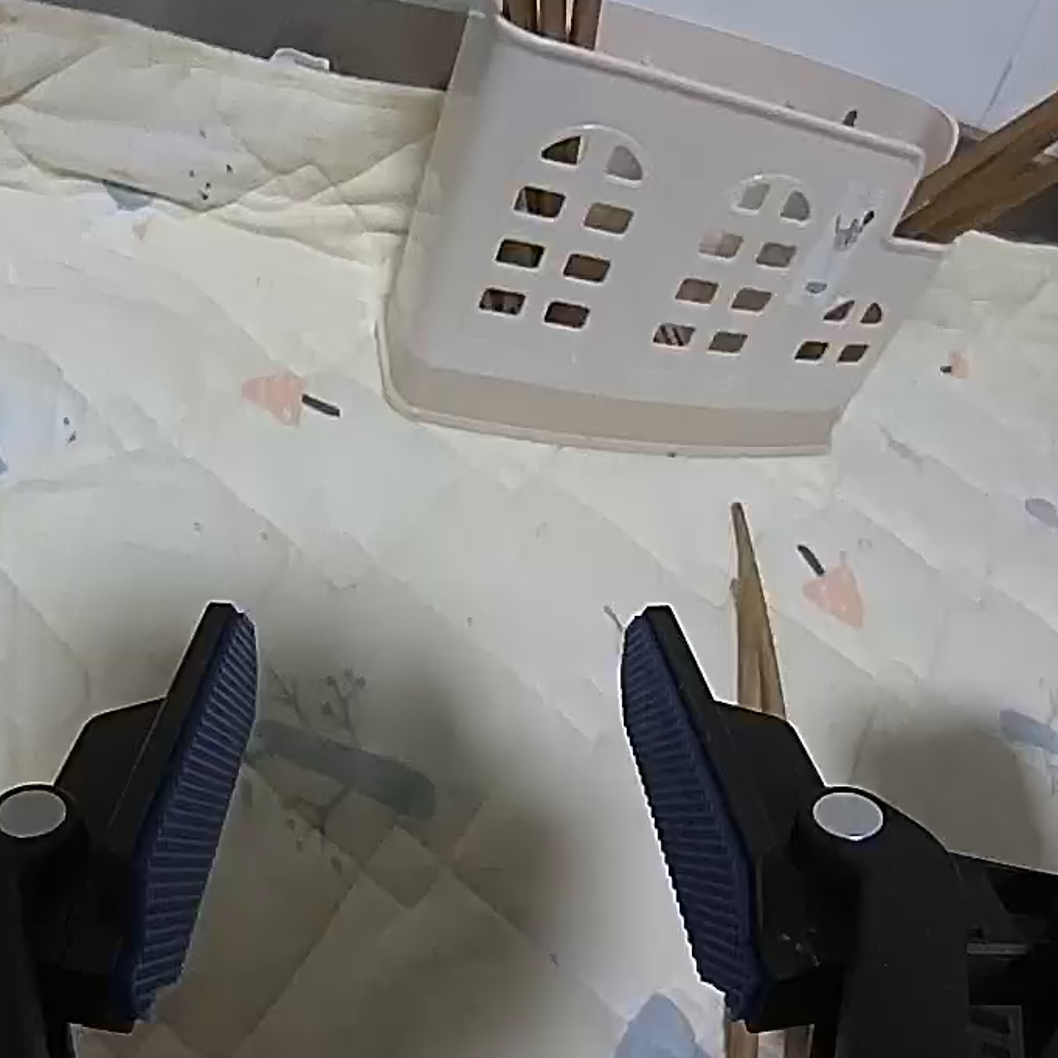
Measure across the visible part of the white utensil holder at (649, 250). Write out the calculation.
Actual size ~ 15.5 cm
Edge pixels: (620, 447), (734, 36)
Size in the image = sqrt((734 - 620)**2 + (447 - 36)**2) = 427 px
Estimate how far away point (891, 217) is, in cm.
29.5
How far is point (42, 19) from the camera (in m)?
0.29
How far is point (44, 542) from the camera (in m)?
0.25
